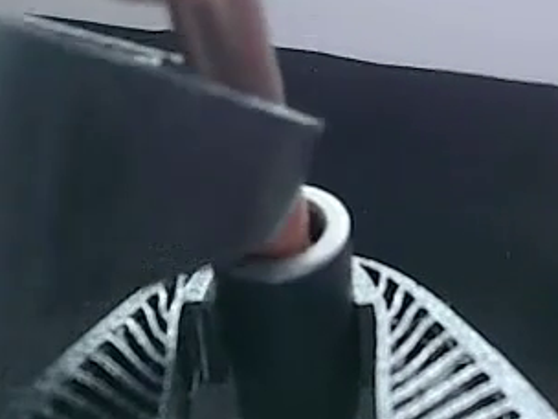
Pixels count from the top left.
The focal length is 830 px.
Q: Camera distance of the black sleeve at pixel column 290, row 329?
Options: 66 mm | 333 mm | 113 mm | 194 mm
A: 113 mm
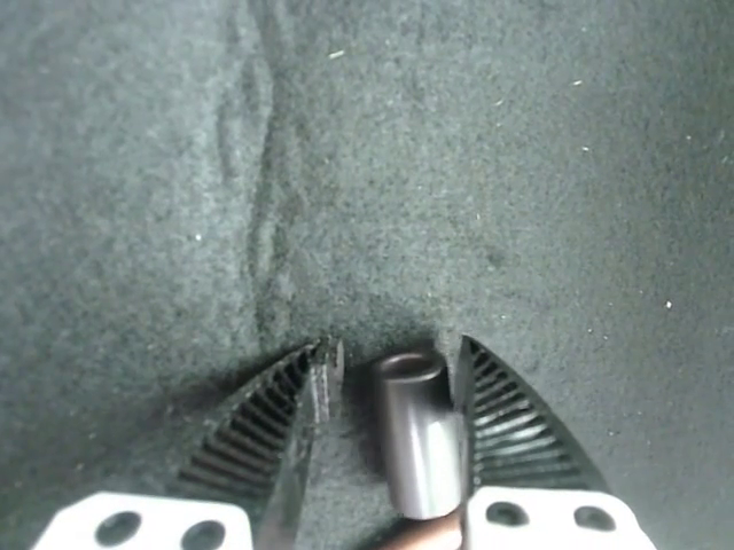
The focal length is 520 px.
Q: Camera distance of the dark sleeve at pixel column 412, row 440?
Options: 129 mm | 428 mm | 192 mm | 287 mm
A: 129 mm
